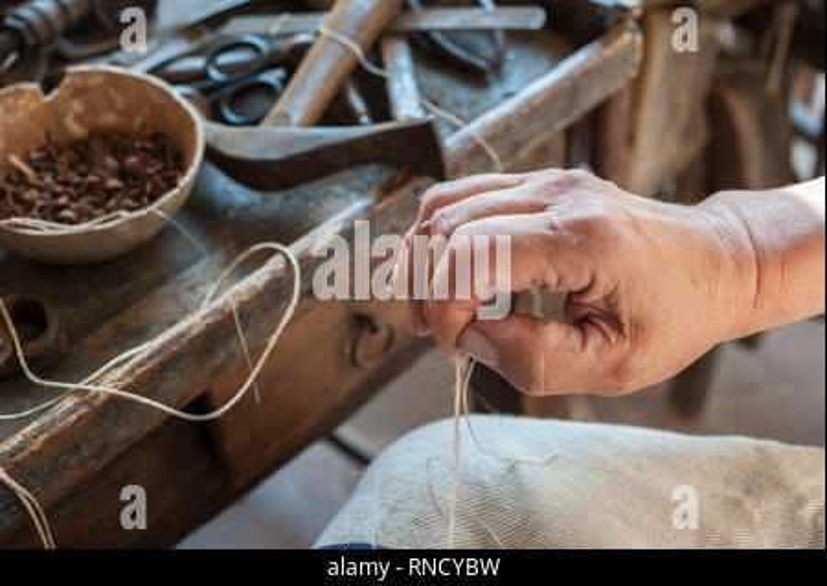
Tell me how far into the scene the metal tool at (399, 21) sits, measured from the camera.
About 984 millimetres from the camera.
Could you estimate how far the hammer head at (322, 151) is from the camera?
That's 837 millimetres.
